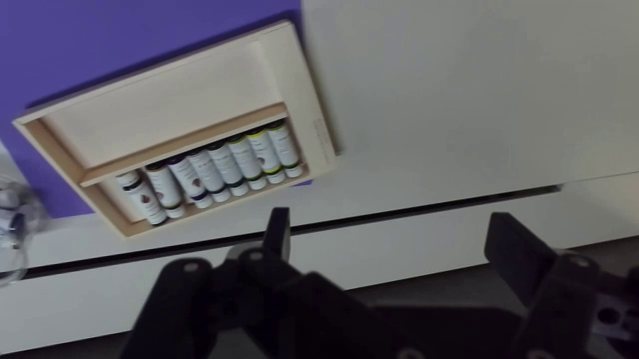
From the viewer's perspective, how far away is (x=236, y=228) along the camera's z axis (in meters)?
0.519

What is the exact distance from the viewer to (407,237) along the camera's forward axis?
1.971 feet

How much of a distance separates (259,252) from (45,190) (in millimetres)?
437

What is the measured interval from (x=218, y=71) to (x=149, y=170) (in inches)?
5.51

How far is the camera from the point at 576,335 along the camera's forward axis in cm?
7.7

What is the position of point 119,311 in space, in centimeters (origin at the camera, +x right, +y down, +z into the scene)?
(-31.5, 20.4, 57.1)

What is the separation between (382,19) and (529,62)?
0.671 feet

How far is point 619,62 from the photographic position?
0.480m

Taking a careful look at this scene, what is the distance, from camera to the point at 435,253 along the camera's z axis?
0.640 meters

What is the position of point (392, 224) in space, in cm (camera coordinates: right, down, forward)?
(11.1, 6.8, 57.7)

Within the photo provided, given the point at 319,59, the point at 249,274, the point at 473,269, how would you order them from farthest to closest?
the point at 473,269 > the point at 319,59 > the point at 249,274

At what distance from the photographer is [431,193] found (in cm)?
55.2

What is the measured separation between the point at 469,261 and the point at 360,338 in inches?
25.99

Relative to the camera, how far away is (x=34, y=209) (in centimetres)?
43.7

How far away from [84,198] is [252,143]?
0.650 ft

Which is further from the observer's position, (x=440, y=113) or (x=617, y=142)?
(x=617, y=142)

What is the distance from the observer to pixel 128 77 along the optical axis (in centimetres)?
35.3

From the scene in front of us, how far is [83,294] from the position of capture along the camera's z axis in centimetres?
53.5

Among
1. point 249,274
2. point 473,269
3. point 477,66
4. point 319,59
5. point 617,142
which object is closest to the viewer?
point 249,274

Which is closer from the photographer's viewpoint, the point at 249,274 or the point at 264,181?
the point at 249,274

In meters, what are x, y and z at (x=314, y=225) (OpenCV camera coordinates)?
(-0.010, 0.067, 0.554)

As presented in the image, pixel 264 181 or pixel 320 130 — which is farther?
pixel 264 181

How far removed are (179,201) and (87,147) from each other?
11.6cm
